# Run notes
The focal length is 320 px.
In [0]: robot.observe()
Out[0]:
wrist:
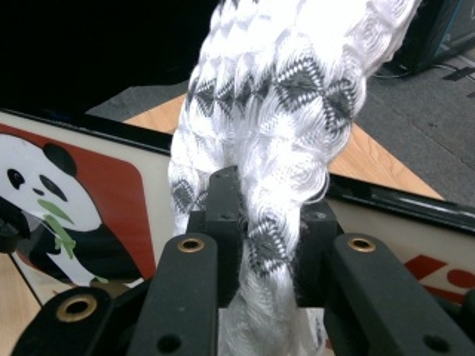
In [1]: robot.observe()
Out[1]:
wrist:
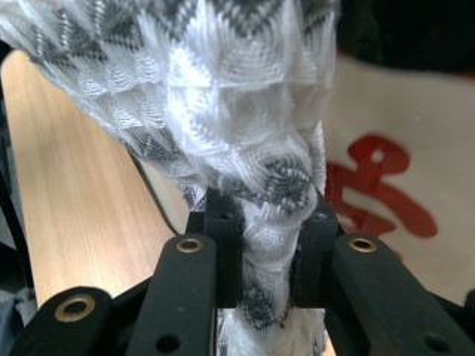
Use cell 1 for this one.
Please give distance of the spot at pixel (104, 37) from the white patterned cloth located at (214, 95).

It comes to 0.029 m.

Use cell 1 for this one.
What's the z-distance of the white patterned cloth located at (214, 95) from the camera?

The white patterned cloth located at (214, 95) sits about 0.063 m away.

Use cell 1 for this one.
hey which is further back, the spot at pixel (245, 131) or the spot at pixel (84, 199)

That's the spot at pixel (84, 199).

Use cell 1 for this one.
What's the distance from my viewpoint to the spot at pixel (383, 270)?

Approximately 0.064 m.

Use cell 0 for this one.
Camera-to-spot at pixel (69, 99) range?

About 1.304 m from the camera.

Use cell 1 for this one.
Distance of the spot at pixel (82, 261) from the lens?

0.233 m or so.

